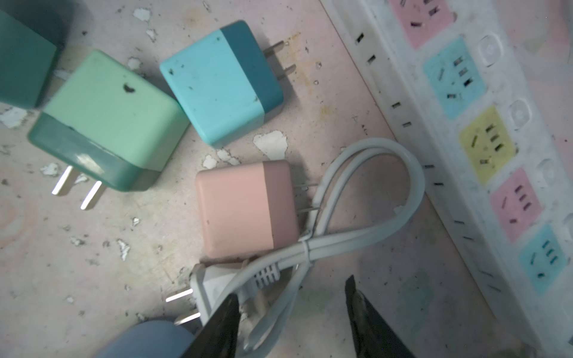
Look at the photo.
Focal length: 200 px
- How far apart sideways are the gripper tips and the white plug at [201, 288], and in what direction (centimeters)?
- Left by 4.5 cm
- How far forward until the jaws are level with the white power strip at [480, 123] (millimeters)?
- 63 mm
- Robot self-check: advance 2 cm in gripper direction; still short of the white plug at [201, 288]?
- No
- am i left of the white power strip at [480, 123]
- Yes
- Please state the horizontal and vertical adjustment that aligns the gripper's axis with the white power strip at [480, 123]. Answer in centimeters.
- Right by 11.4 cm / up by 6.5 cm
